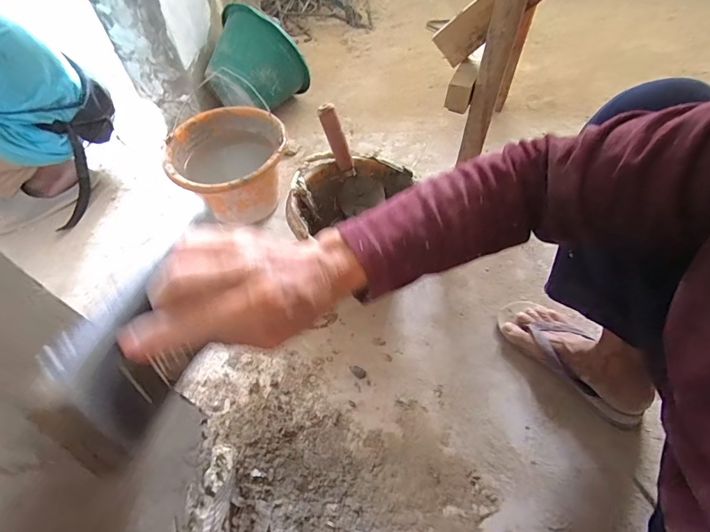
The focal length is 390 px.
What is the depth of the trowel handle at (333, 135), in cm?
69.7
